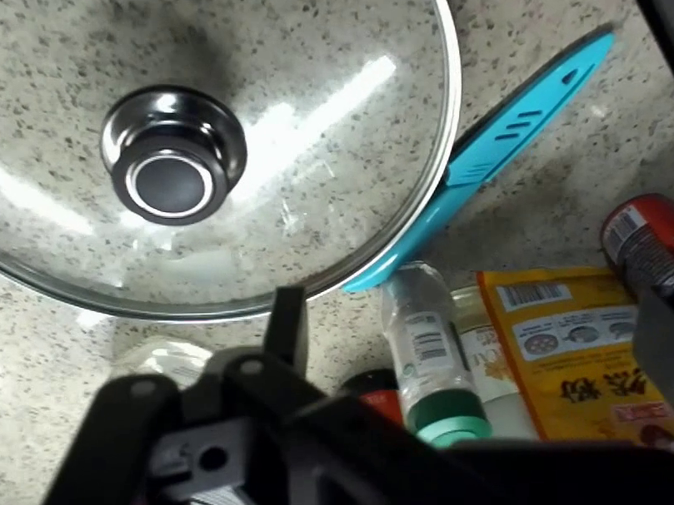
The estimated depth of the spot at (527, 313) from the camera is 0.363 m.
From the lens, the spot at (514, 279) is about 0.387 m away.
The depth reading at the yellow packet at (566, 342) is 0.345 m.
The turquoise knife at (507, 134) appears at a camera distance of 0.315 m.
